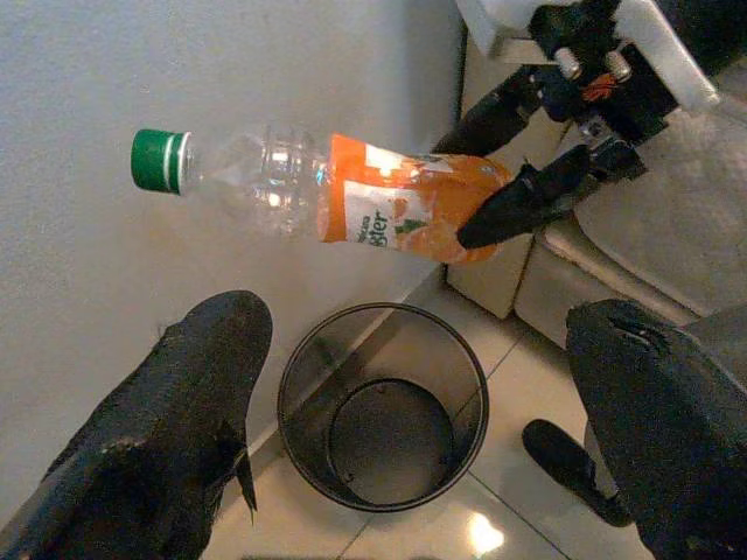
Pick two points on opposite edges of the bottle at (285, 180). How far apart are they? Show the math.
Physical size ≈ 16.2 cm
Edges: (132, 156), (474, 211)
Size in the image = √((474 − 132)² + (211 − 156)²) = 346 px
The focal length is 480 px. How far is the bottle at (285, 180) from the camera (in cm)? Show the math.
Distance from the camera = focal length × physical size ÷ size in the image = 480 × 16.2 ÷ 346 = 22.5 cm
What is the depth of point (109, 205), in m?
0.32
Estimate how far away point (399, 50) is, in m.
0.45
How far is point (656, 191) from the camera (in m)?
0.49
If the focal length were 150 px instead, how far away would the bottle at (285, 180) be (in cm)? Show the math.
Distance from the camera = focal length × physical size ÷ size in the image = 150 × 16.2 ÷ 346 = 7.0 cm
